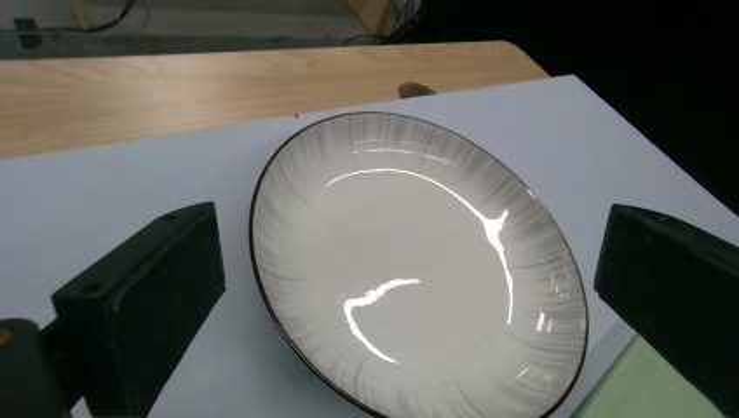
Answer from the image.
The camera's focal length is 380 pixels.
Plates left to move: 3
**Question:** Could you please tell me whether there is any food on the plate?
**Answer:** No, the plate is empty.

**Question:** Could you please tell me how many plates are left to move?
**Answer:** 3 plates

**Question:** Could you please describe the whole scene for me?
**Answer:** A shiny, pale plate with a dark rim and streaky grey markings sits on a white surface, with a light wooden surface behind it. Two black gripper fingers reach in from the left and right sides. A pale green area is visible at the lower right, and the upper right is very dark.

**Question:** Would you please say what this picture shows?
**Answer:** The picture shows a glossy pale plate with a dark rim on a white surface, between two black gripper fingers.

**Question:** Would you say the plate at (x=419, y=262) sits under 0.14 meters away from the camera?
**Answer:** No.

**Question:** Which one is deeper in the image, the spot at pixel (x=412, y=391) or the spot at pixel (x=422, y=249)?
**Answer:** The farther one is the spot at pixel (x=422, y=249).

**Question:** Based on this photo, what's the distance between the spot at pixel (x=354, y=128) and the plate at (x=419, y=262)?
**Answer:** Best guess: 0.089 meters.

